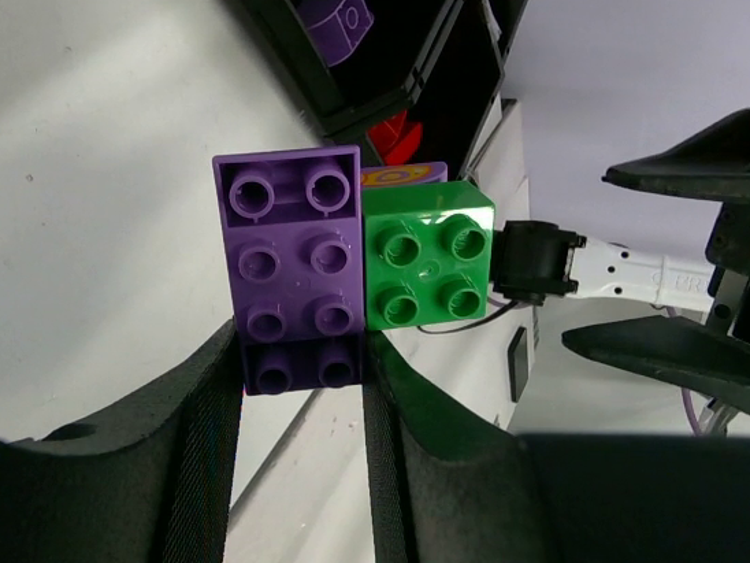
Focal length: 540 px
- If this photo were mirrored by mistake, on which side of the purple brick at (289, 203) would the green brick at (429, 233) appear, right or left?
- Left
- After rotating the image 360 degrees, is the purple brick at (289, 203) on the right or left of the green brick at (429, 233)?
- Left
